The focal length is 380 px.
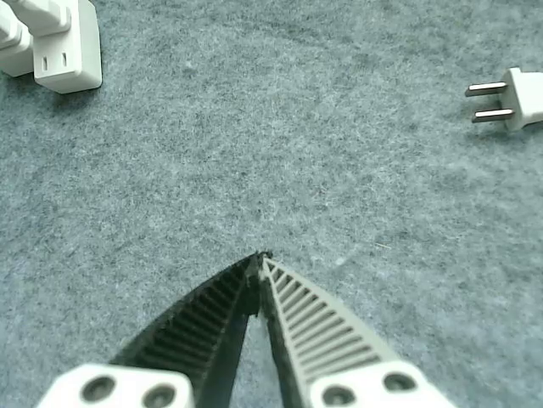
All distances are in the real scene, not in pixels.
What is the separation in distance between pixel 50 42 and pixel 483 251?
22.9cm

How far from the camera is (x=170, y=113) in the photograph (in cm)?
20.0

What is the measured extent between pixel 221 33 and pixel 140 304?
14.4 centimetres

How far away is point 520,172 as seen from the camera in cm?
15.6

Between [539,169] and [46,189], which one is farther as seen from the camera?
[46,189]

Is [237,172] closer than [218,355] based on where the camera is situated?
No

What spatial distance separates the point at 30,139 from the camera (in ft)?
0.714

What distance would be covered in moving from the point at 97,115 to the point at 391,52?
157 millimetres

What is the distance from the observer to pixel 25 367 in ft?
0.608

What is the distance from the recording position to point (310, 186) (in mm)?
174

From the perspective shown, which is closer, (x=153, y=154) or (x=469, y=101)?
(x=469, y=101)

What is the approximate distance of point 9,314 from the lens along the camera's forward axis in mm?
194

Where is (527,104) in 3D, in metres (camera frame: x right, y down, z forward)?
(0.099, -0.038, 0.148)

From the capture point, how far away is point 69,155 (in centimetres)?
20.9

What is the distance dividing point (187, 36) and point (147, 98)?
4.1cm

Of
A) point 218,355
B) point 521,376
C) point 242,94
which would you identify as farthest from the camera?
point 242,94

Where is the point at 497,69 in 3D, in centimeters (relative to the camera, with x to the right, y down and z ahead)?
(9.9, -5.8, 16.7)

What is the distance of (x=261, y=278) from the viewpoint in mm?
123

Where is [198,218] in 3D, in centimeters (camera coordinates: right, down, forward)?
(-3.5, 0.7, 18.3)

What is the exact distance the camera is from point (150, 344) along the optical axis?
0.088 meters

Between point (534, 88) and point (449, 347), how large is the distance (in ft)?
0.346

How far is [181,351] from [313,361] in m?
0.030

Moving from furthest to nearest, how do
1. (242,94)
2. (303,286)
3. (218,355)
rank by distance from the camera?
(242,94), (303,286), (218,355)
